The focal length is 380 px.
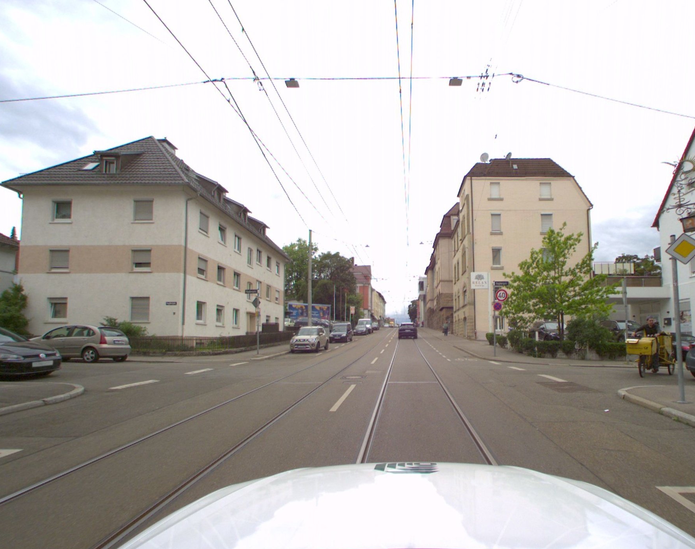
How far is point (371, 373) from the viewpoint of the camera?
11.5 m

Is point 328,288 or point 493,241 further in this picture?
point 328,288

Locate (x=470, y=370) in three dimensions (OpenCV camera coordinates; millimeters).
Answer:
(4069, 3097, 11747)

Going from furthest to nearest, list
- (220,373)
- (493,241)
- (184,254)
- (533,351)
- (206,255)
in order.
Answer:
(493,241)
(206,255)
(184,254)
(533,351)
(220,373)

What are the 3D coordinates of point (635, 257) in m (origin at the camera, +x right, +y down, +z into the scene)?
(40.35, -2.49, 48.64)

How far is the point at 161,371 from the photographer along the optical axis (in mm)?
12825

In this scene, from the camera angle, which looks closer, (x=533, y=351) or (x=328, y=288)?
(x=533, y=351)

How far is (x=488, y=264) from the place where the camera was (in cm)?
3387

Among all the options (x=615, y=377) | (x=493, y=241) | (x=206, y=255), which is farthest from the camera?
(x=493, y=241)

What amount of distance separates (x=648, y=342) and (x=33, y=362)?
642 inches

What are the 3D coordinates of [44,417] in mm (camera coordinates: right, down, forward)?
(-4959, 2380, 6886)

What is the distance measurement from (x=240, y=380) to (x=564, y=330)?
54.0 ft

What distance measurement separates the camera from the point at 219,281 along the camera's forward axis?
1151 inches

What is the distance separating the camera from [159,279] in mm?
23843

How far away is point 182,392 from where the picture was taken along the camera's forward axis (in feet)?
28.9

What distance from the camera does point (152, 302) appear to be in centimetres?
2365

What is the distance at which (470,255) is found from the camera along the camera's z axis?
112 ft

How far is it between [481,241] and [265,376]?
2770cm

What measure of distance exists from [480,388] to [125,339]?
15.3 metres

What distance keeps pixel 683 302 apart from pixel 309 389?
2741cm

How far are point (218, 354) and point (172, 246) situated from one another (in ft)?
25.3

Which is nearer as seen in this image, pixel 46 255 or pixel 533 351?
pixel 533 351

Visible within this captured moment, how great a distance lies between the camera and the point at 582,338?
632 inches
